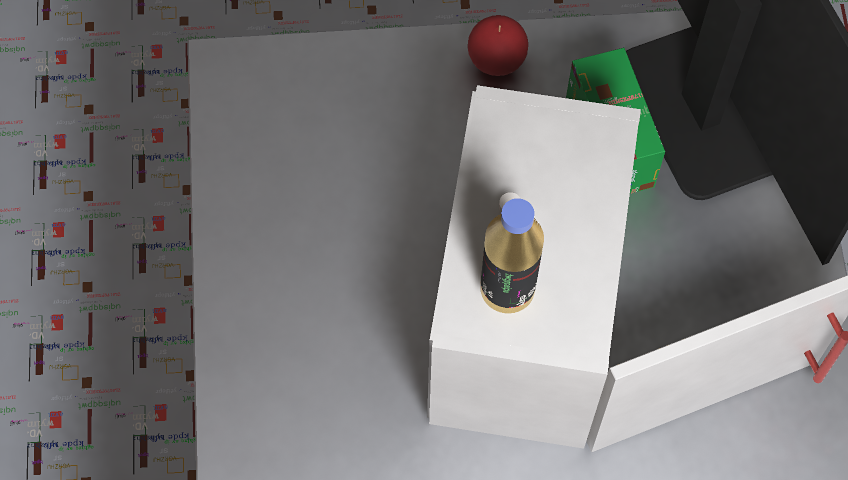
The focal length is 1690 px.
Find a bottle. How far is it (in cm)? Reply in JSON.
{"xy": [511, 258], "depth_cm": 157.9}
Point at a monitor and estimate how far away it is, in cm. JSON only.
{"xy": [756, 105], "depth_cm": 192.5}
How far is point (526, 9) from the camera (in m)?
2.998
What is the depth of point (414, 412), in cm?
191.0
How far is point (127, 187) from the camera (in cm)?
284.8
